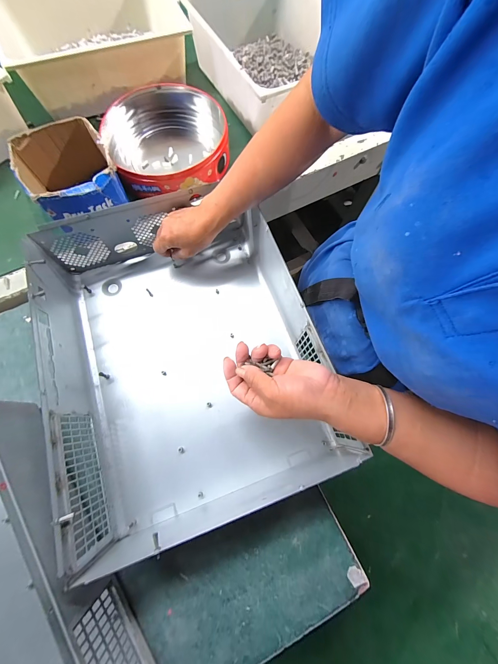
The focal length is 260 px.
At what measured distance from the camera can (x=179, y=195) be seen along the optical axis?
387 millimetres

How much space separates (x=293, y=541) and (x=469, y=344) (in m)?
0.34

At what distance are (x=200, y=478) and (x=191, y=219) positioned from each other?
37.0 cm

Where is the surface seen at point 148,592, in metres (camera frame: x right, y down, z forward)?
(-0.127, 0.331, 0.328)

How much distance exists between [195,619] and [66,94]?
36.28 inches

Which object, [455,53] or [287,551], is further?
[287,551]

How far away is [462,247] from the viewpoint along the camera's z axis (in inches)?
6.12

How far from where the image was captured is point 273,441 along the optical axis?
1.300 ft

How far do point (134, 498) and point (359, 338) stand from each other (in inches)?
14.35

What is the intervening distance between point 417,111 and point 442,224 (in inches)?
3.08

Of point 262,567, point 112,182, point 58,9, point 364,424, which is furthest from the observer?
point 58,9

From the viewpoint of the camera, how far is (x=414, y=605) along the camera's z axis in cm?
94.6

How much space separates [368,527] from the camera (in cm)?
105.2

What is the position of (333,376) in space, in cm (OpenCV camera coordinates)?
(8.7, 4.6, 26.4)

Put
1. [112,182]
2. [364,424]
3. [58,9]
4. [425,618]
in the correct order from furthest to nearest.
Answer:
[425,618] → [58,9] → [112,182] → [364,424]

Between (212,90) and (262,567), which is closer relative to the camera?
(262,567)

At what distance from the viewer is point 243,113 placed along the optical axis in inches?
22.26

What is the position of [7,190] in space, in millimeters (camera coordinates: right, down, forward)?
(-487, -284, 519)

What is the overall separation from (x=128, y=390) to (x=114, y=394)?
0.02m

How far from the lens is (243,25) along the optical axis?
0.63 meters

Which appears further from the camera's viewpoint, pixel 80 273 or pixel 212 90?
pixel 212 90

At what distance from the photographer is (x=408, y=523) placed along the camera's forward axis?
3.522ft

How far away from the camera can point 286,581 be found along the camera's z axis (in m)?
0.33
